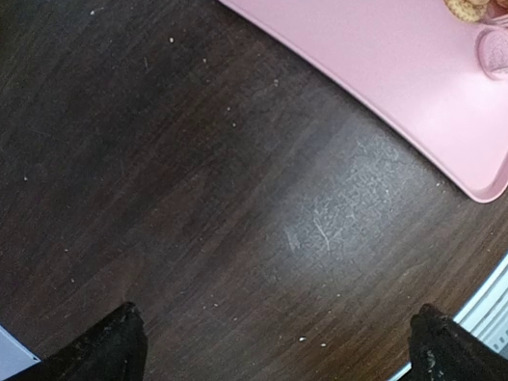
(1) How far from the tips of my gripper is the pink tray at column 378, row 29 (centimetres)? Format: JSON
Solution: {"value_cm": 20.4}
